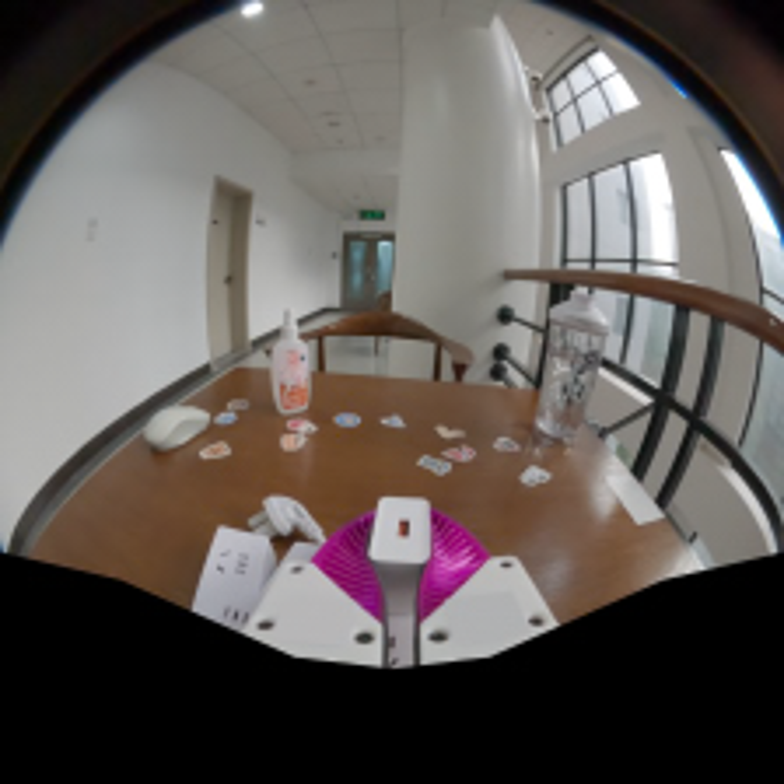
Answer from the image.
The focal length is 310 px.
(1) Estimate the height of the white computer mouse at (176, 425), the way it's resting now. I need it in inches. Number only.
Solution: 1.4
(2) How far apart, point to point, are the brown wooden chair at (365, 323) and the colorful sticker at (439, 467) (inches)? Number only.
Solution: 33.2
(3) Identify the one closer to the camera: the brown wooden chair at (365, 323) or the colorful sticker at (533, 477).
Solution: colorful sticker
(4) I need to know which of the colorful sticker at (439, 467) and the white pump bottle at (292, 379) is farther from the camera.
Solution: white pump bottle
